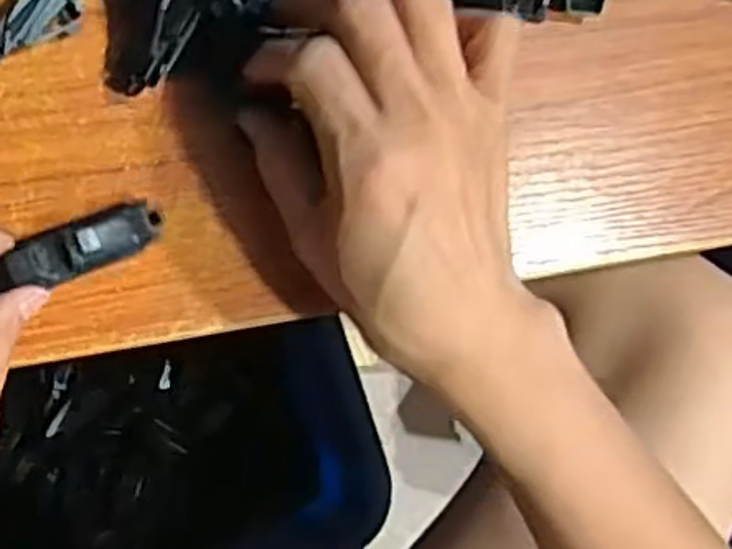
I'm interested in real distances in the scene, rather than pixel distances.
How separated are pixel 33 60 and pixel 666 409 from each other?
311 millimetres

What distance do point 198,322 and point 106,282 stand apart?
0.118 ft

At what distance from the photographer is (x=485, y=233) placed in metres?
0.30

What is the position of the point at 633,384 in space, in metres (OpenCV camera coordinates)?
(0.119, 0.051, 0.446)

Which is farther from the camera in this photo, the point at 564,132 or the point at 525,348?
the point at 564,132

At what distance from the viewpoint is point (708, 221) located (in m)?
0.39

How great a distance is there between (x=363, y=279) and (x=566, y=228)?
121mm

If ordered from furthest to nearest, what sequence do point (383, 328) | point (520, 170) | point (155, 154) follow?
point (520, 170) > point (155, 154) > point (383, 328)

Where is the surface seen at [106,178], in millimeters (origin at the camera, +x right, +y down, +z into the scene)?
(-93, -34, 327)

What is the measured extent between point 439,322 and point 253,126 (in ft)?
0.31

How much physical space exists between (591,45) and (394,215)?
0.15 m

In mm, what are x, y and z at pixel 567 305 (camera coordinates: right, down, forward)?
(95, 16, 471)

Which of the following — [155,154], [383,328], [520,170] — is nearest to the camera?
[383,328]

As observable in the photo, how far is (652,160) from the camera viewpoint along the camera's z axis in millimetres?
390

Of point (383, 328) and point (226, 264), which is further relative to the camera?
point (226, 264)

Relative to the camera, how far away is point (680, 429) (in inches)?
17.42

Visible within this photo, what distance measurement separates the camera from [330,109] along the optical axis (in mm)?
274

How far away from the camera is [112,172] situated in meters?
0.33

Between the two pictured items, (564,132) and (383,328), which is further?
(564,132)

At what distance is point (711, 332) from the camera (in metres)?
0.45

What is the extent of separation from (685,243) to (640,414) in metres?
0.09

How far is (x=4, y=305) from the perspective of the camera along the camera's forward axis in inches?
11.44

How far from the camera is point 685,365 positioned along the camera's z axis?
445 mm
